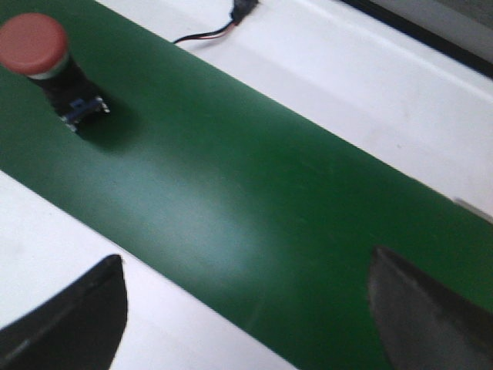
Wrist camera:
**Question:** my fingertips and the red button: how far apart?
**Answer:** 17.0 centimeters.

